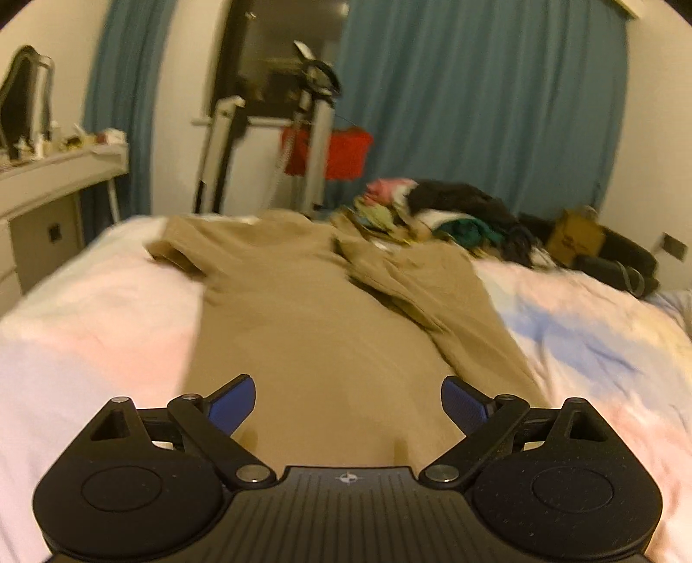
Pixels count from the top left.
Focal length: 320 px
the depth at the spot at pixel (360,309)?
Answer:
Approximately 36.8 cm.
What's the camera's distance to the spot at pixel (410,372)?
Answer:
Maybe 30.1 cm.
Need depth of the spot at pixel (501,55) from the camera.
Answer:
About 113.6 cm from the camera.
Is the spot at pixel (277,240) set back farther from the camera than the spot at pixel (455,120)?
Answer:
No.
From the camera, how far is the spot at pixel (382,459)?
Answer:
Looks like 21.7 cm.
